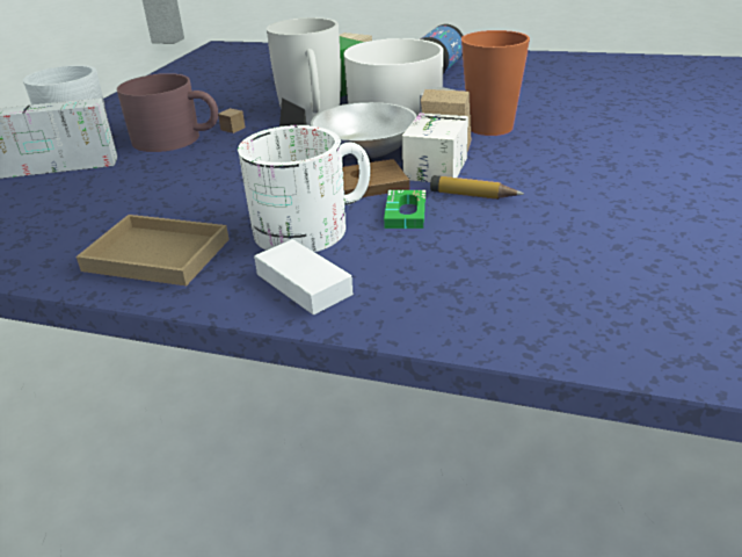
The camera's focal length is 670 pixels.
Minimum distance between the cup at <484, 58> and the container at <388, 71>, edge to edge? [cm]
5.4 centimeters.

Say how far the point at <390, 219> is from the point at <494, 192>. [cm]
12.0 centimeters.

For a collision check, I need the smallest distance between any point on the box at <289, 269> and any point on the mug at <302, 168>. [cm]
0.6 centimeters.

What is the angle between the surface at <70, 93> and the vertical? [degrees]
1°.

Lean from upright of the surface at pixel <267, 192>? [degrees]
1°.

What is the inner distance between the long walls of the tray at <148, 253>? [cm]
7.8 centimeters.

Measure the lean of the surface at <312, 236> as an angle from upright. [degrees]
1°.

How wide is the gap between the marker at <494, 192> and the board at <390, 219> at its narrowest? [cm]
1.4 centimeters.

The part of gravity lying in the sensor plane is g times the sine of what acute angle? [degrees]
57°.

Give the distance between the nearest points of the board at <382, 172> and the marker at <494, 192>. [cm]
2.4 centimeters.

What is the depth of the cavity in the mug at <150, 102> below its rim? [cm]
7.0 centimeters.

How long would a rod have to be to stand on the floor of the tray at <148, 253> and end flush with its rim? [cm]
1.3 centimeters.

